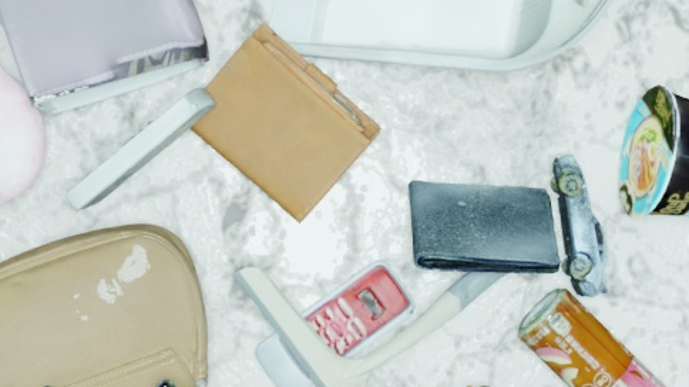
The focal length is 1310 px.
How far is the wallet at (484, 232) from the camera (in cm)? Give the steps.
Edge pixels: (410, 223), (555, 231)
Actual span parallel to the image plane ≈ 11.9 cm
Span in pixels = √((555 − 410)² + (231 − 223)²) = 145 px
Distance = focal length × actual span ÷ span in pixels = 1310 × 11.9 ÷ 145 = 107.5 cm
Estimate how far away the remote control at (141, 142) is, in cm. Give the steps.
Edge pixels: (71, 207), (208, 94)
Actual span parallel to the image plane ≈ 14.1 cm
Span in pixels = √((208 − 71)² + (207 − 94)²) = 178 px
Distance = focal length × actual span ÷ span in pixels = 1310 × 14.1 ÷ 178 = 103.8 cm
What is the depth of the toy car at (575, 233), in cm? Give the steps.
Edge pixels: (569, 155), (589, 296)
Actual span parallel to the image plane ≈ 11.9 cm
Span in pixels = √((589 − 569)² + (296 − 155)²) = 142 px
Distance = focal length × actual span ÷ span in pixels = 1310 × 11.9 ÷ 142 = 109.8 cm
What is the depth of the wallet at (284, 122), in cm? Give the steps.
Edge pixels: (220, 69), (343, 175)
Actual span parallel to the image plane ≈ 13.2 cm
Span in pixels = √((343 − 220)² + (175 − 69)²) = 162 px
Distance = focal length × actual span ÷ span in pixels = 1310 × 13.2 ÷ 162 = 106.7 cm
